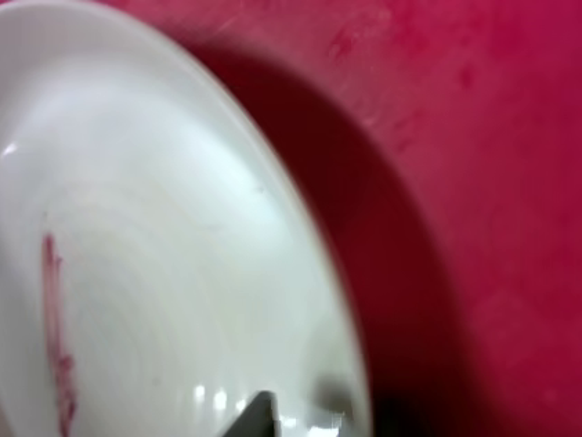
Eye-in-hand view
* **required lateral move for the plate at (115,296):** left
* **forward reach from the jaw tips to the plate:** 4 cm
